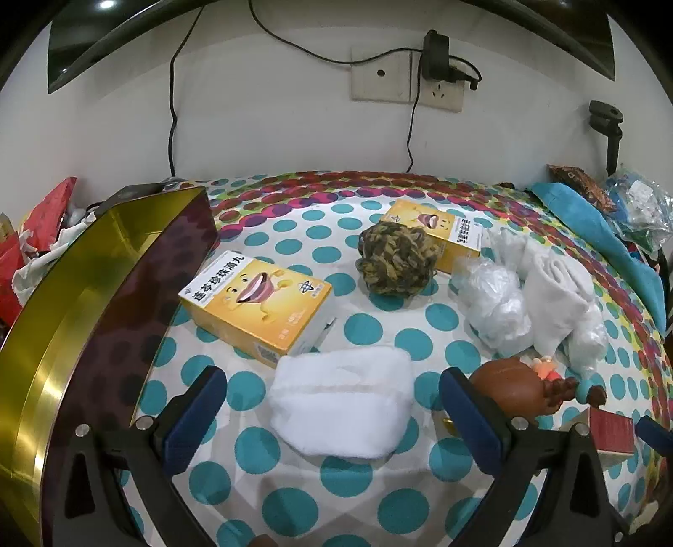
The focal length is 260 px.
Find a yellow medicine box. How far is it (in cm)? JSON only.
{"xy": [272, 312], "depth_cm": 13.6}
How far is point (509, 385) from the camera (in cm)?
8.8
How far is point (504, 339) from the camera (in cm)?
13.1
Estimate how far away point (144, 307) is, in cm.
13.8
